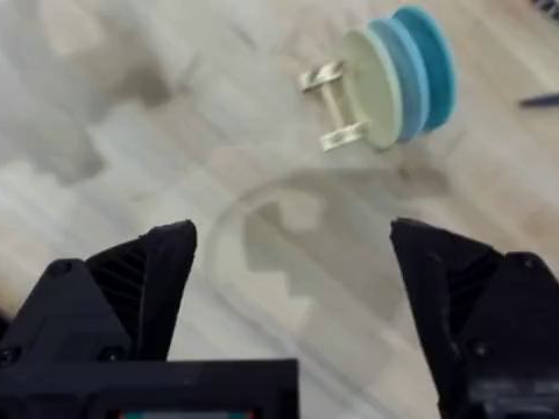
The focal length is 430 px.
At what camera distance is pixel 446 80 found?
1.150 feet

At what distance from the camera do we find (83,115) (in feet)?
1.508

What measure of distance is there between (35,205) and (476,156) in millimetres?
487

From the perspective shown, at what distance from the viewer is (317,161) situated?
1.529ft

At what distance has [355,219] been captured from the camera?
0.473 meters

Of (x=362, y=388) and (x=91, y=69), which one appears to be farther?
(x=362, y=388)

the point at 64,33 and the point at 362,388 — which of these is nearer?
the point at 64,33

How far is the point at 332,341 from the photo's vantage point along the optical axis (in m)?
0.488

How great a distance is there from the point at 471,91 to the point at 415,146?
3.35 inches

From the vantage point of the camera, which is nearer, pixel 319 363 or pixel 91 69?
pixel 91 69

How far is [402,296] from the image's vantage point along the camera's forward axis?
483 millimetres

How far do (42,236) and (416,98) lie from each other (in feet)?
1.355

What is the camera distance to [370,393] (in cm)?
49.4

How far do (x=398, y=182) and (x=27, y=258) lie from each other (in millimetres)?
418

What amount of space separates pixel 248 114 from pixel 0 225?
0.296 metres

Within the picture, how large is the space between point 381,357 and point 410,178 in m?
0.209

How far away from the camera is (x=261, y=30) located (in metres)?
0.451

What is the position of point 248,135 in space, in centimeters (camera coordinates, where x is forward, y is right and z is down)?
(46.3, -3.3, -8.1)

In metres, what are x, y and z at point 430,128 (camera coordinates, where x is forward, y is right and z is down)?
(0.409, 0.147, -0.079)

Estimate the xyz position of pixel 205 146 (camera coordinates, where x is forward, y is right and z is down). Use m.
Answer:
(0.464, -0.080, -0.069)

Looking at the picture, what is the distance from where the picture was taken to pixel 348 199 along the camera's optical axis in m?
0.471
